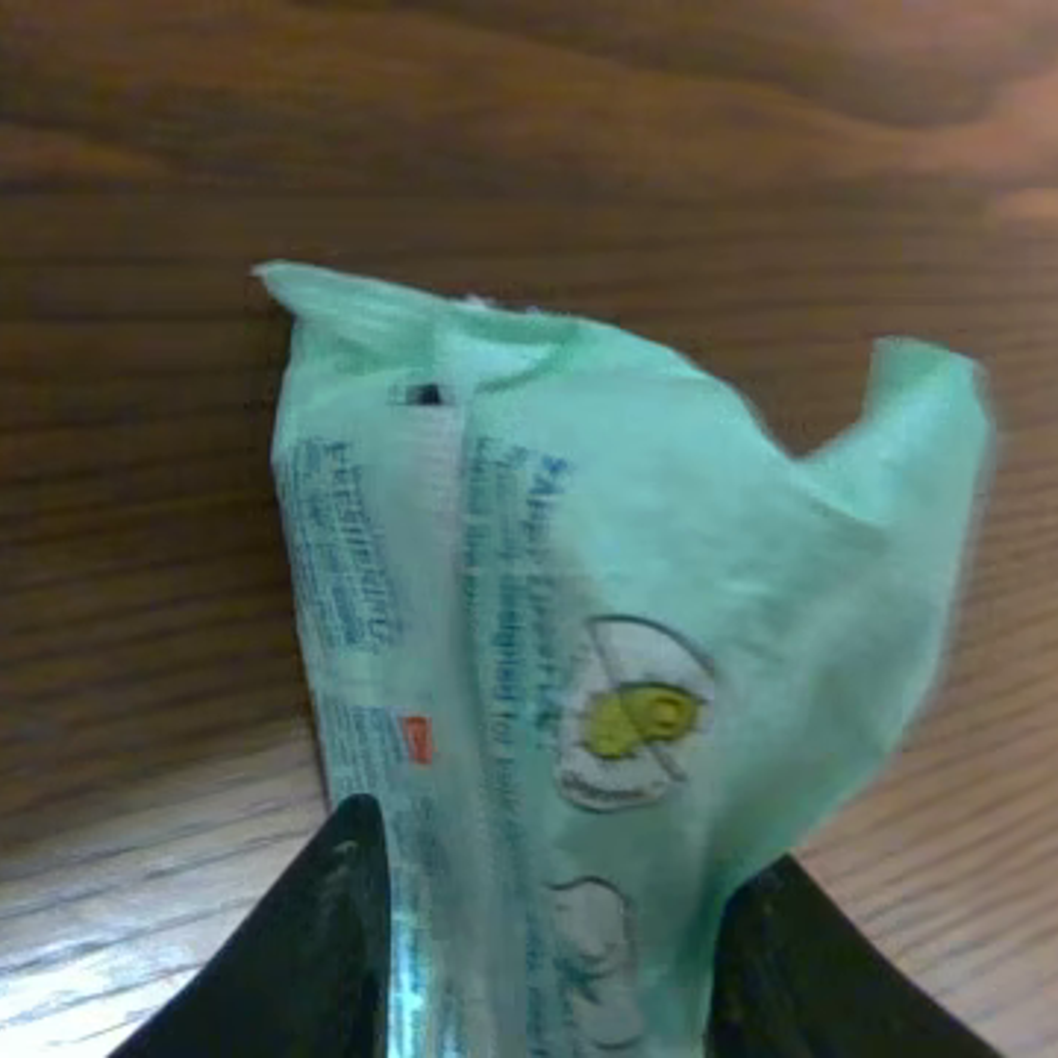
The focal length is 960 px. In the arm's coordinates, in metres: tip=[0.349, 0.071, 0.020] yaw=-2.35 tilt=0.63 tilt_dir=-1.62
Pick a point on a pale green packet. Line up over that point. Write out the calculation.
Pale green packet: pixel (627, 601)
Where the gripper would land: (515, 874)
Offset right in the picture: about 0.003 m
Offset up in the picture: about 0.028 m
Picture right, in the arm's axes = (cos(yaw), sin(yaw)) = (cos(-2.35), sin(-2.35)) = (-0.703, -0.711)
Picture up, in the arm's axes = (-sin(yaw), cos(yaw)) = (0.711, -0.703)
Move = offset right * picture right + offset up * picture up = 0.003 * (-0.703, -0.711) + 0.028 * (0.711, -0.703) = (0.018, -0.022) m
Target = tip + move = (0.349, 0.071) + (0.018, -0.022) = (0.367, 0.049) m
Distance to move = sqrt(0.018^2 + (-0.022)^2) = 0.028 m
Lined up already (within 0.02 m)? 0.028 >= 0.02, so no
